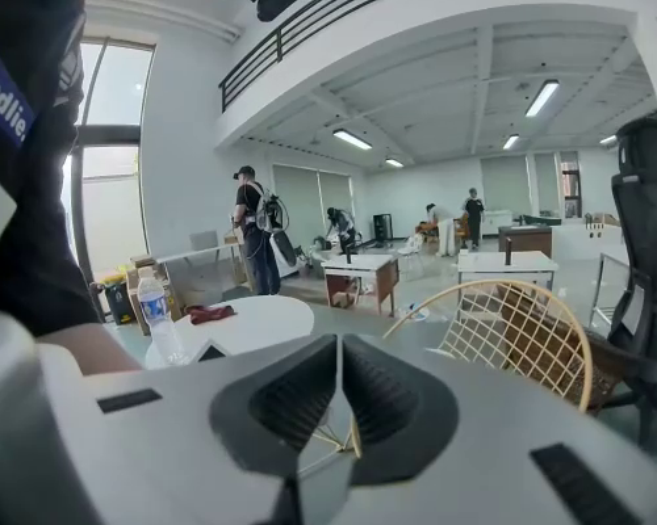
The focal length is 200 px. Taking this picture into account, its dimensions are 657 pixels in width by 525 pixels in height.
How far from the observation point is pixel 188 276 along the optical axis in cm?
259.6

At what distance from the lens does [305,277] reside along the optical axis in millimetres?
4154

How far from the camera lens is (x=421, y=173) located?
485.6 cm

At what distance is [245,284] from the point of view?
3.325 m

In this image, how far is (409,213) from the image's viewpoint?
17.419 ft

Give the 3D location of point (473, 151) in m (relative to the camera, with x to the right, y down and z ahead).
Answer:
(3.894, -2.873, 4.006)

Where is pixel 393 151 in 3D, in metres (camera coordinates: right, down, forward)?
(1.671, -2.825, 4.419)

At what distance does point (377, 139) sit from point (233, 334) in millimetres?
4637

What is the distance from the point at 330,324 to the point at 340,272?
0.491 metres

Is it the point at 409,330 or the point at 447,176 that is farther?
the point at 447,176

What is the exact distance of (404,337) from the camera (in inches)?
54.48

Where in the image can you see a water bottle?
(154, 316)

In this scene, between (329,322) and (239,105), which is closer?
(329,322)

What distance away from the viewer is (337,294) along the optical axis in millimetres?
2205

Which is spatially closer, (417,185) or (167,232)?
(167,232)

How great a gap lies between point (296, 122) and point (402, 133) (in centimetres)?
232.1

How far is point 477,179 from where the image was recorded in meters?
4.292

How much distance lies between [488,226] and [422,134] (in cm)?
331.9
